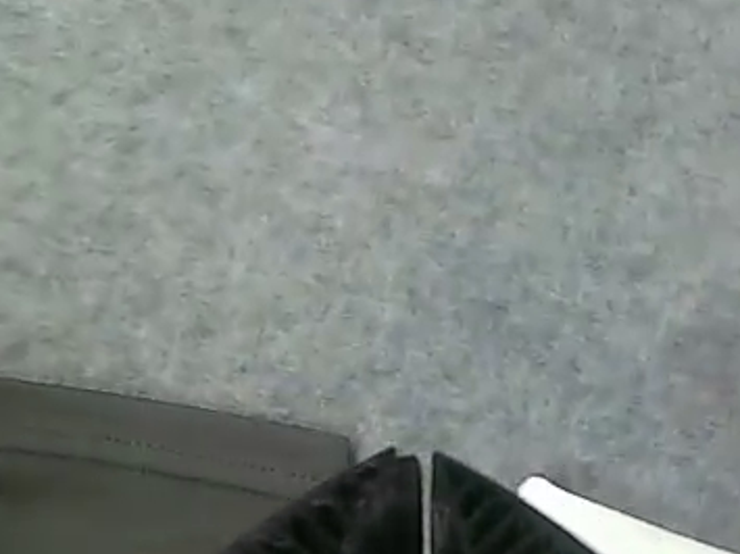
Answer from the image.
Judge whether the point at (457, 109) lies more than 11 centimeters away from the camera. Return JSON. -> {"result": true}
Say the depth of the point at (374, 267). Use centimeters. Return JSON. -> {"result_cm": 24.9}
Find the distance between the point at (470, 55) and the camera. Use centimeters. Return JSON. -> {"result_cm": 26.5}
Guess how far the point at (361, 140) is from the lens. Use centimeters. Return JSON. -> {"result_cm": 25.7}
